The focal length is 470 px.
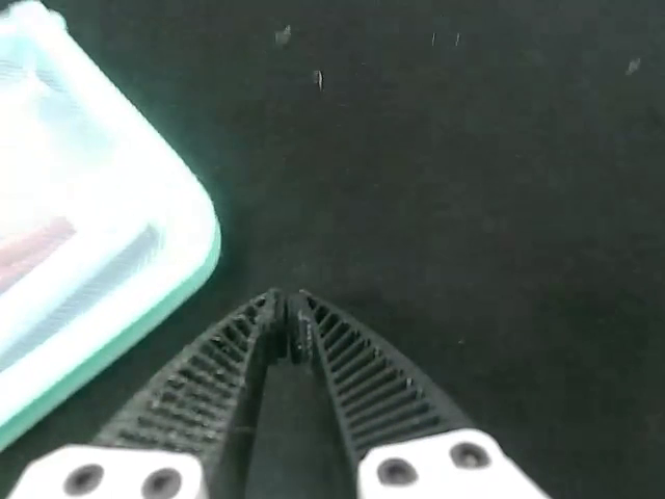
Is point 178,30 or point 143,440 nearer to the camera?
point 143,440

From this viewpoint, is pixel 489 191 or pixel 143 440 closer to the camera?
pixel 143 440

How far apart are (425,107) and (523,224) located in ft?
0.213

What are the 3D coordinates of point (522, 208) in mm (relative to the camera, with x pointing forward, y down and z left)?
(182, -13, -75)

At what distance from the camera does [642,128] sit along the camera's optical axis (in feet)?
0.665

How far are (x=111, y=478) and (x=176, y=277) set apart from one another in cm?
8.8

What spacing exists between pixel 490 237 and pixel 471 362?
0.048 meters

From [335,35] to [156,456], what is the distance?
0.650ft

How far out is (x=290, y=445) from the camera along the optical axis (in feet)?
0.466

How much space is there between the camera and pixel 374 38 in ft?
0.726

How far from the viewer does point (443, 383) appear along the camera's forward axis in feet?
0.496

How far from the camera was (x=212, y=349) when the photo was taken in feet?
0.350

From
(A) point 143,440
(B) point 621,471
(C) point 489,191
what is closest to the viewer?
(A) point 143,440

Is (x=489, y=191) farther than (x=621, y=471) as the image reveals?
Yes

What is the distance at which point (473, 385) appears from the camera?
0.151 m

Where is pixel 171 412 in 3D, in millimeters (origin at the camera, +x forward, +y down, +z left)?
(89, 32, 29)

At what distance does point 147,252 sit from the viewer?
0.550ft

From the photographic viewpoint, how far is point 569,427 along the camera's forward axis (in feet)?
0.482

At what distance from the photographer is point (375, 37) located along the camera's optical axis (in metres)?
0.222

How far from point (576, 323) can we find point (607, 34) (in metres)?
0.153

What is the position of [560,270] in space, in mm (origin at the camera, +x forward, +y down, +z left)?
(171, 10, -84)

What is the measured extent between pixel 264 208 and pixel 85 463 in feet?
0.375

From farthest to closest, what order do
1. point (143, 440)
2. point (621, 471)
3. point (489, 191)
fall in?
1. point (489, 191)
2. point (621, 471)
3. point (143, 440)
